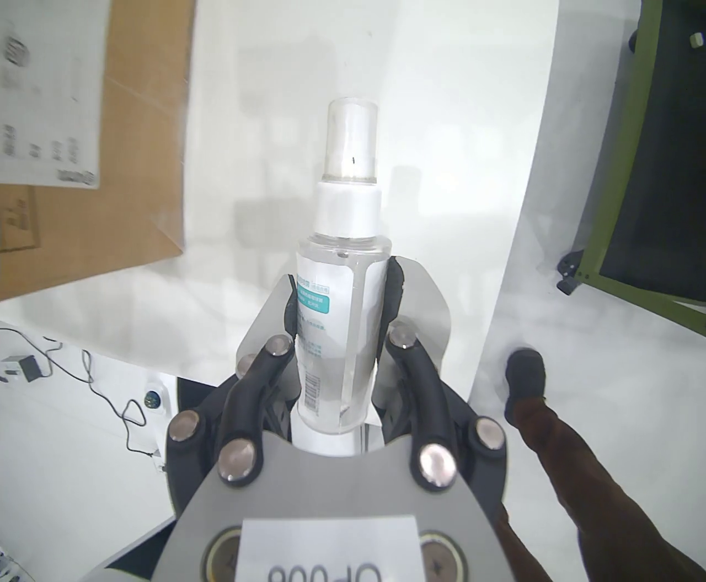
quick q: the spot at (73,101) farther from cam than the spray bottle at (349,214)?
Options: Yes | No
Yes
